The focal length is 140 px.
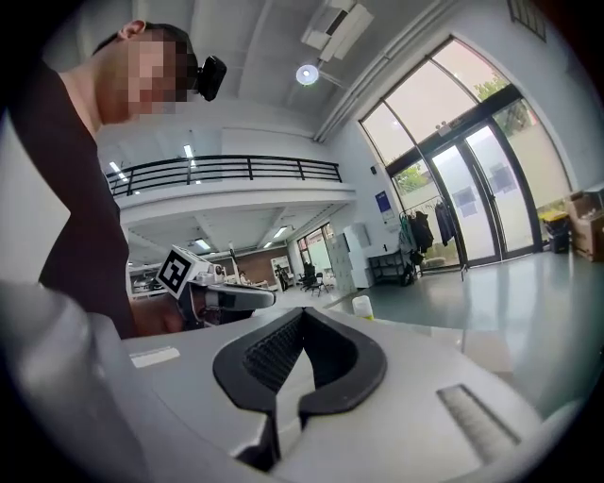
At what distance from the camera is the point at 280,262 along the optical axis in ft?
18.949

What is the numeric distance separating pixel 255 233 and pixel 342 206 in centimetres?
308.1

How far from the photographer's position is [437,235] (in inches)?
88.46

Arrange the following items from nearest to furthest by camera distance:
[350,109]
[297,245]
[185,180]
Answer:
1. [185,180]
2. [350,109]
3. [297,245]

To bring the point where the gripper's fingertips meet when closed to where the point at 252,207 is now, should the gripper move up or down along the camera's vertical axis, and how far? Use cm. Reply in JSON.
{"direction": "up", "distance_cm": 63.7}

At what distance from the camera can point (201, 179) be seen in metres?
2.277

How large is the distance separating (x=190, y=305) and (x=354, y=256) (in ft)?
11.928

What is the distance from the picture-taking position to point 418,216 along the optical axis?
2260mm

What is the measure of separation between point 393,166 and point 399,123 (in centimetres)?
105.7

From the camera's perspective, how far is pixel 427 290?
6.150ft

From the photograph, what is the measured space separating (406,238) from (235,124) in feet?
15.800

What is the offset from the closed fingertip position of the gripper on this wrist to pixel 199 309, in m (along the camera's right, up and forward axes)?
(-0.149, -0.055, 0.065)

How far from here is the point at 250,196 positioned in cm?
247.9

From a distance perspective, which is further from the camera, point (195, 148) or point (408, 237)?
point (195, 148)

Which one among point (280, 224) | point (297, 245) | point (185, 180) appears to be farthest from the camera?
point (297, 245)

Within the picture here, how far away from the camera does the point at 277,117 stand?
3435 mm

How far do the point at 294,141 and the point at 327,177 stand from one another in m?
1.424

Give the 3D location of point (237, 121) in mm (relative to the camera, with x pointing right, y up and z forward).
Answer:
(-1752, 3060, 2904)

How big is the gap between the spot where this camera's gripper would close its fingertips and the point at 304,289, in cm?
571.0

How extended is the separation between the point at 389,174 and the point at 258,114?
3.871 metres

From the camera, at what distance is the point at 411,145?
232.8 centimetres

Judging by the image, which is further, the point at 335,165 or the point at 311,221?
the point at 311,221

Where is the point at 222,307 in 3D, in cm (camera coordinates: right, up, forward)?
(-12.3, -10.4, 18.5)

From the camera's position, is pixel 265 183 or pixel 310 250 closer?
pixel 265 183

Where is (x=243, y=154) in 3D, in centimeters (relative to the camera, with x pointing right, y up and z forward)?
(-142.3, 194.8, 288.3)

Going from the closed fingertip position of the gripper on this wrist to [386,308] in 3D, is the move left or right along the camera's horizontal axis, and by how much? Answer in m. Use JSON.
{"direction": "right", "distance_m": 1.287}

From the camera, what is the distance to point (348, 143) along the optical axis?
3.435m
